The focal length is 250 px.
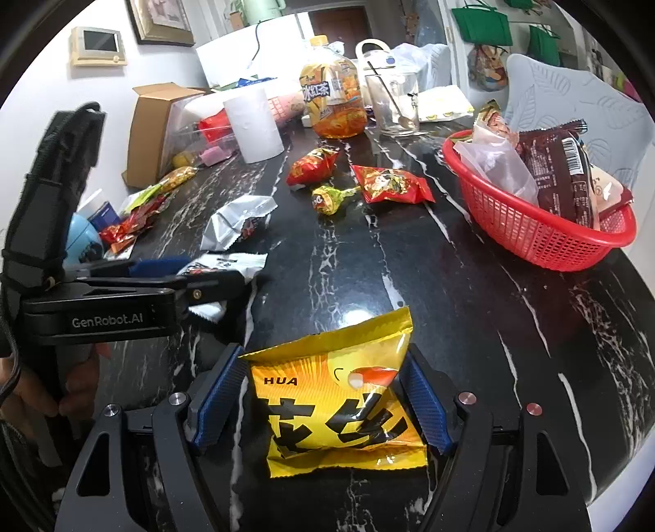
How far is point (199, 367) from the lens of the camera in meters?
0.145

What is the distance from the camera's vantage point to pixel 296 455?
0.290 ft

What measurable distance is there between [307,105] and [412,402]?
0.461 m

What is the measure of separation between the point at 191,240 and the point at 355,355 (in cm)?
24.7

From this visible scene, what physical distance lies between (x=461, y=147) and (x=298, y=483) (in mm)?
201

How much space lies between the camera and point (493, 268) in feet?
0.472

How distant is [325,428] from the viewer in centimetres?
8.2

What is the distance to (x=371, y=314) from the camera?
5.72 inches

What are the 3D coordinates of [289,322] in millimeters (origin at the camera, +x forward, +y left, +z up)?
(155, 21, -27)

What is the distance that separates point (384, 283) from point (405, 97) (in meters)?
0.322

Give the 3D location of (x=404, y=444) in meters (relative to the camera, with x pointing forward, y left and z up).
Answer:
(0.085, -0.034, -0.069)

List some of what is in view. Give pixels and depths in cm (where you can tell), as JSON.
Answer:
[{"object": "red basket", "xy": [545, 242]}, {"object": "cardboard box", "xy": [152, 131], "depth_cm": 38.4}, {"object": "yellow snack bag", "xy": [336, 401], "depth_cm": 8.7}]

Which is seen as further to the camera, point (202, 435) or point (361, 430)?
point (361, 430)

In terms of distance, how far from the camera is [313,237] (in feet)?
0.681

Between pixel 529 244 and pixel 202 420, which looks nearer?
pixel 202 420

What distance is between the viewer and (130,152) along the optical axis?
398mm

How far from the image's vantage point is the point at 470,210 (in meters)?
0.167

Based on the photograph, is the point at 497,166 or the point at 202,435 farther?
the point at 497,166
